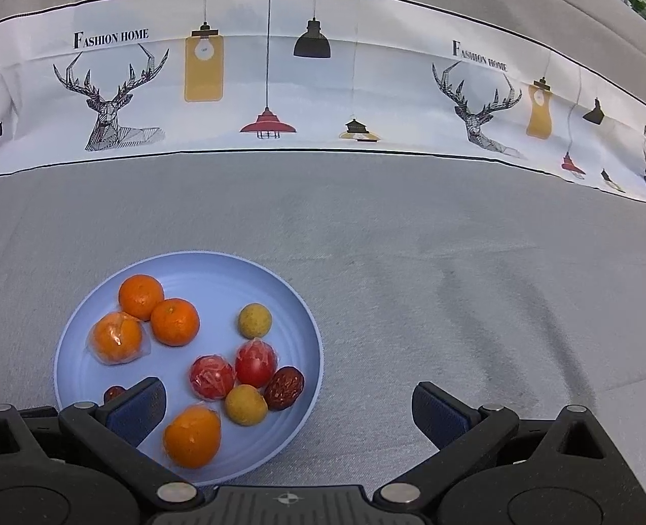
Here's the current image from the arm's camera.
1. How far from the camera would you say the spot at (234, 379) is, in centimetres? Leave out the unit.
24.1
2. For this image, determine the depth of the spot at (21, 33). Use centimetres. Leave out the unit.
37.7
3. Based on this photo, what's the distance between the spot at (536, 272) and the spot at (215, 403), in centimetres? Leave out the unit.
36.5
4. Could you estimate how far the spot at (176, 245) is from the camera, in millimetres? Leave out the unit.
350
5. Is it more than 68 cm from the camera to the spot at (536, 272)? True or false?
False
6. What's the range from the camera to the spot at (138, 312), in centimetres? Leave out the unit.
26.4
